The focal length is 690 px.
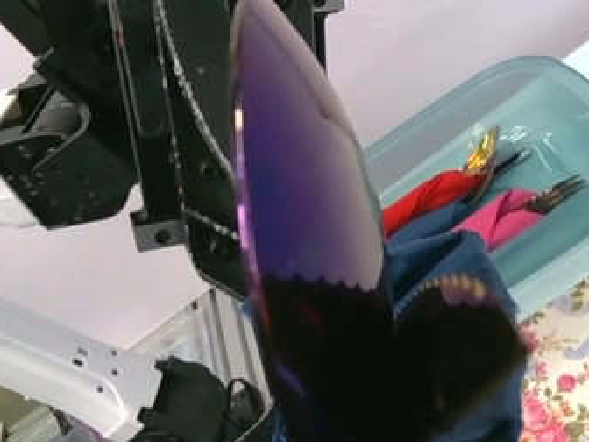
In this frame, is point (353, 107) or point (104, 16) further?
point (353, 107)

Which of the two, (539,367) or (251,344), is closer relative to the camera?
(539,367)

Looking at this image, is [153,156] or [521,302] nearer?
[153,156]

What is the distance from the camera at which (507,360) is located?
0.245 ft

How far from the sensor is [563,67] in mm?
637

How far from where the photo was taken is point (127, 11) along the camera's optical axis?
0.224 meters

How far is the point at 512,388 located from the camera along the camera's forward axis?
7.5 centimetres

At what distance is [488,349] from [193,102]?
6.50 inches

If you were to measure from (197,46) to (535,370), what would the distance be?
41.4 centimetres

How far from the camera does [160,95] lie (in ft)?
0.778

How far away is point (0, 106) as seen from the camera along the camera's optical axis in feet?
1.245

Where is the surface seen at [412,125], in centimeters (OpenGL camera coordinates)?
(12.8, 10.1, -74.6)

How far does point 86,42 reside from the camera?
0.997 feet

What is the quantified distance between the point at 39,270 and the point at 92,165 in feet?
1.837

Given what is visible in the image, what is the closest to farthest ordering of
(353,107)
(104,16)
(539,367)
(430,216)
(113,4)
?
1. (113,4)
2. (104,16)
3. (539,367)
4. (430,216)
5. (353,107)

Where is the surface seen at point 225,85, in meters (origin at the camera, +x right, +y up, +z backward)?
(-0.021, 0.042, -0.223)

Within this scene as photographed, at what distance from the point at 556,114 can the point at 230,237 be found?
52.4 centimetres

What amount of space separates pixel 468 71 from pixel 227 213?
648 mm

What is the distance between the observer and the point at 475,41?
80.5cm

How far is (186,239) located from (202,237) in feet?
0.053

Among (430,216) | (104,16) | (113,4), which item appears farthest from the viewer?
(430,216)

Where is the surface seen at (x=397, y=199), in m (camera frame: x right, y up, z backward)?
(0.112, 0.023, -0.747)

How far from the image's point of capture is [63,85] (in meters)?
0.322
